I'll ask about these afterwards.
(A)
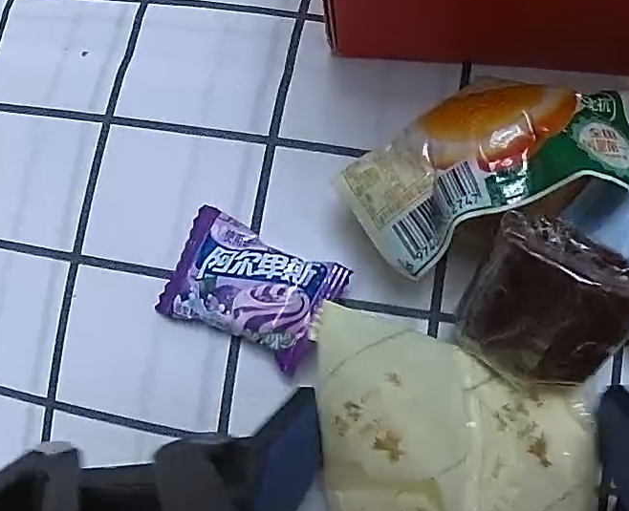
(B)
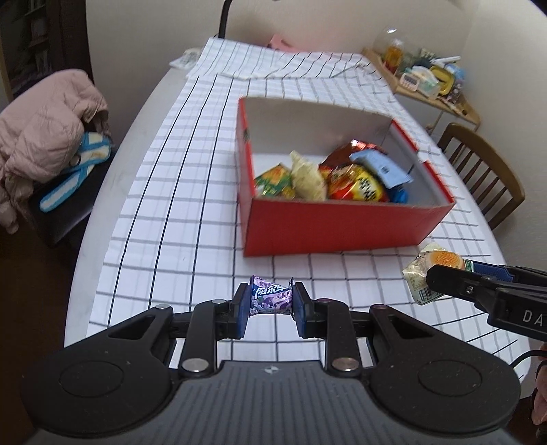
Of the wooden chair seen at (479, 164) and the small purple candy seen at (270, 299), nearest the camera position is the small purple candy.
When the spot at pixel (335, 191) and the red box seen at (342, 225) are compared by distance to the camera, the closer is the red box seen at (342, 225).
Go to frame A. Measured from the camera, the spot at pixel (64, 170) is 191mm away.
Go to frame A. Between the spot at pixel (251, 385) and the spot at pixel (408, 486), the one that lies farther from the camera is the spot at pixel (251, 385).
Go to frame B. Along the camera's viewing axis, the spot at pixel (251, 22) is 818mm out.
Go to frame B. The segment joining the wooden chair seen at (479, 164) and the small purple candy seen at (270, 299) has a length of 1145mm.
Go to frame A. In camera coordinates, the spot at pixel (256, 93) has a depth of 190mm.
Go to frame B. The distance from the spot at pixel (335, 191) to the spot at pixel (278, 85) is 456mm.
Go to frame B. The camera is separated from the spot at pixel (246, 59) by 742mm.
